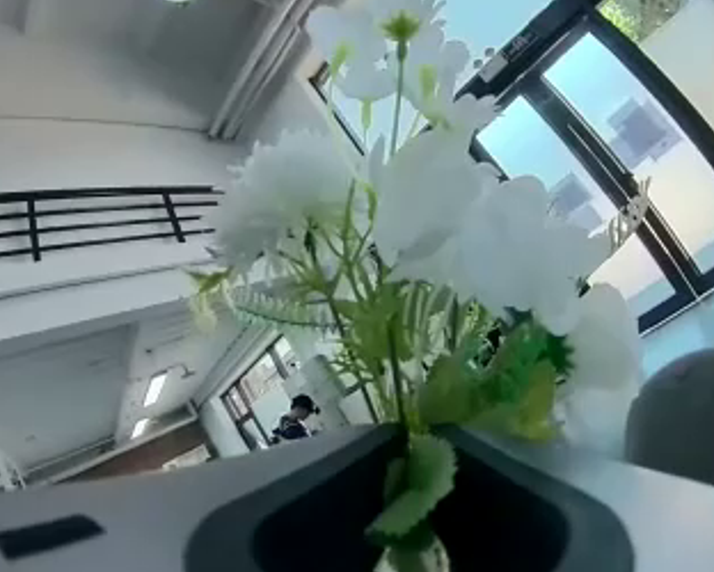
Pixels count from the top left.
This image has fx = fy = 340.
Prompt: Find how much deeper the spot at (259,390) is than the spot at (110,154) in this image. Use cm. Don't use digits.
Response: two hundred eighty-one centimetres

Prompt: Find how much deeper the spot at (509,21) is than the spot at (710,264) in this image. Use cm. Don't use digits.
Response: sixty-two centimetres

Prompt: Find how much deeper the spot at (197,415) is than the spot at (692,419) in this image. Use cm. Don't use digits.
Response: six hundred seventy centimetres

